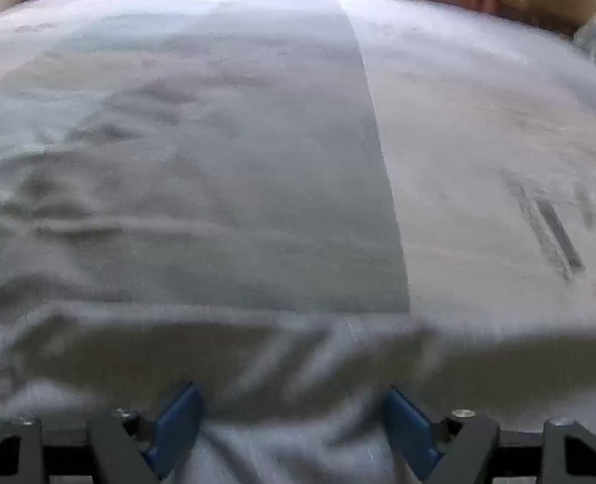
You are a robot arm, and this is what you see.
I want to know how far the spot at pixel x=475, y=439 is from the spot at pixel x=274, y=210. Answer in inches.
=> 7.0 inches.
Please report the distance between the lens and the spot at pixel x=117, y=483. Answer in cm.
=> 6.6 centimeters.
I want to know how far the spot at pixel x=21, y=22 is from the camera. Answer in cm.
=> 70.6 centimeters.
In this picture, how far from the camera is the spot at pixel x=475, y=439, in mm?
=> 85 millimeters.
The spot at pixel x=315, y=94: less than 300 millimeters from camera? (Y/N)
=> N.
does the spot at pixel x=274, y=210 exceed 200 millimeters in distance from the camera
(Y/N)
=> Y.
